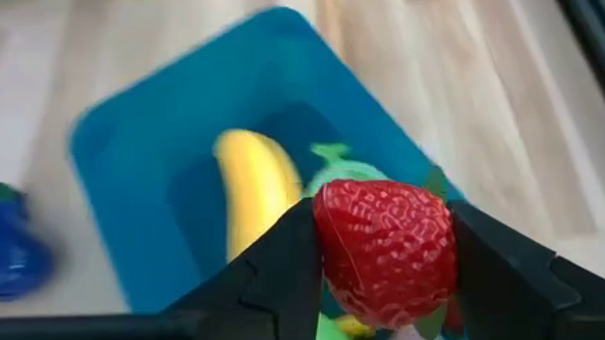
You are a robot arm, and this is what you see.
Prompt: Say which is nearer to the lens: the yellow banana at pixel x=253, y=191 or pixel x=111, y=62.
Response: yellow banana at pixel x=253, y=191

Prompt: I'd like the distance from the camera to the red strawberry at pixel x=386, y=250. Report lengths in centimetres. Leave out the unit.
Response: 9

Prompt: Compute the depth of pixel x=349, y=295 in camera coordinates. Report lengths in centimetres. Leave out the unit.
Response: 10

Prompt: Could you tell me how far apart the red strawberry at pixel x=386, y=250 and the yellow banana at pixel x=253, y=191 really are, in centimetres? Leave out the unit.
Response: 14

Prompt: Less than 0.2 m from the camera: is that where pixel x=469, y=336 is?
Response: yes

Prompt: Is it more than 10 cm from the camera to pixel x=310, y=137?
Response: yes

